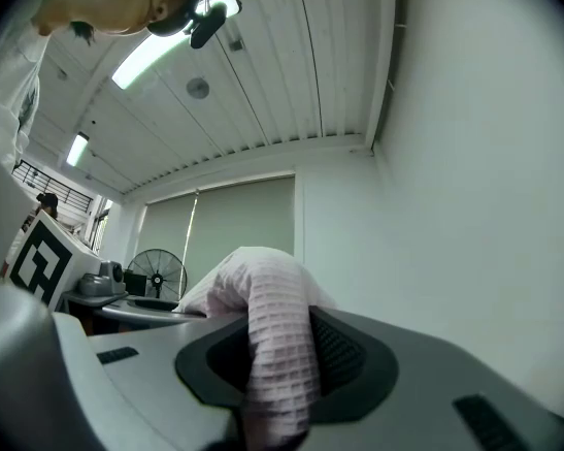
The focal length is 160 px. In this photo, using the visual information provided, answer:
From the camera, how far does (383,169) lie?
1.53 meters

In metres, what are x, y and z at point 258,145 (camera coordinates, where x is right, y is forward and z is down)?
(-0.340, 2.086, -1.149)

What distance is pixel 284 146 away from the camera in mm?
2005

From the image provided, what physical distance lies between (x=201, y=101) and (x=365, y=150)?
6.720 feet

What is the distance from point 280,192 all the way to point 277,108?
103.2cm

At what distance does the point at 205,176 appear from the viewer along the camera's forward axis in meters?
2.39

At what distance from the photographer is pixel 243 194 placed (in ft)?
7.42

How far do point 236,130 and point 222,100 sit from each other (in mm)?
451

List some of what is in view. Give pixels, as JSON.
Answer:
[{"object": "cloth", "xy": [275, 359]}]

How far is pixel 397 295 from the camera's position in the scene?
3.720 feet

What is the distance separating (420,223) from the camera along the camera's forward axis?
970 millimetres

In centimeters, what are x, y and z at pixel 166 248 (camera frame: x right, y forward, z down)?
(-204.2, 238.1, 38.3)

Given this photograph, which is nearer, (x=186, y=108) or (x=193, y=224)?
(x=186, y=108)

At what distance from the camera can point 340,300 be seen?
127.8 cm

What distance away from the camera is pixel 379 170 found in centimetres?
158.0

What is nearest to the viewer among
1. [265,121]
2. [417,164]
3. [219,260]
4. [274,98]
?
[417,164]

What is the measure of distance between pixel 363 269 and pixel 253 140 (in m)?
2.09

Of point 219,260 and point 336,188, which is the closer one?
point 336,188
